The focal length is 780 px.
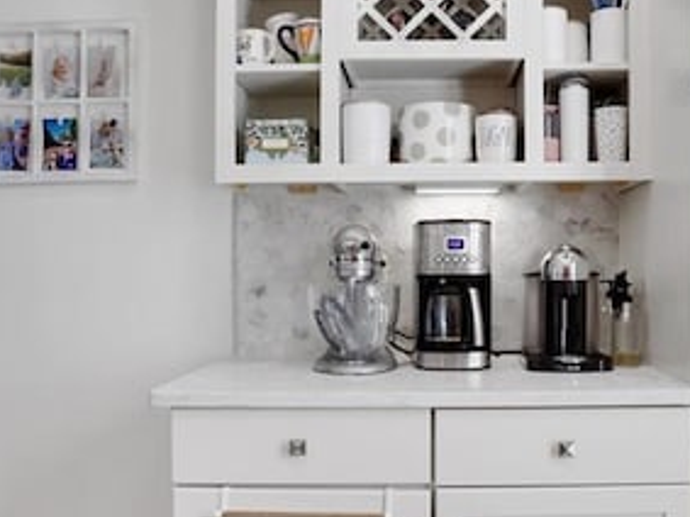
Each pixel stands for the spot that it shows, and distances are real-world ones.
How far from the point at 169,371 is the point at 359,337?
0.68m

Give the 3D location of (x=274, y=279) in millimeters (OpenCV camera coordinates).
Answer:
(-189, 60, 2245)

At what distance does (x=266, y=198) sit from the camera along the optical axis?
2255 millimetres

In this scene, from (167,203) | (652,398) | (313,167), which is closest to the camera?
(652,398)

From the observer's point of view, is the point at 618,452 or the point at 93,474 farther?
the point at 93,474

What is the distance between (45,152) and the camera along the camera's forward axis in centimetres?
233

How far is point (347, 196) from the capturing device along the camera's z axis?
2222 mm

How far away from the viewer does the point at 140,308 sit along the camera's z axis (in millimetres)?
2296

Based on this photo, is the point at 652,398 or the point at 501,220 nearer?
the point at 652,398

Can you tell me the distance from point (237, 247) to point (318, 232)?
231 millimetres

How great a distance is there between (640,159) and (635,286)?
1.20 ft

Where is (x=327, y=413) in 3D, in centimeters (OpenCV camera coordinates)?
(-3, 32, 161)

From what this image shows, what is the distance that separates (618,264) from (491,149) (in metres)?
0.53

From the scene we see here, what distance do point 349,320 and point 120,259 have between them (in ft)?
2.59

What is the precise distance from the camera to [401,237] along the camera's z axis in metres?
2.19

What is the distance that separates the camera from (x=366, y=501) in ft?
5.17

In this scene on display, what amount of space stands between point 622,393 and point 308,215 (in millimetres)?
1043

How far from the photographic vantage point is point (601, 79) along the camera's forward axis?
6.42ft

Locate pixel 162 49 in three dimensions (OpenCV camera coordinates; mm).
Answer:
(-501, -584, 2302)

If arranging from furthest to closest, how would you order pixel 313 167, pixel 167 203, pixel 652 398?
pixel 167 203 → pixel 313 167 → pixel 652 398

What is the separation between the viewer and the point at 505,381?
1690mm

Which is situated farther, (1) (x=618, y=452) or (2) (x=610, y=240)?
(2) (x=610, y=240)

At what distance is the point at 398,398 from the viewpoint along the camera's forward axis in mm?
1579
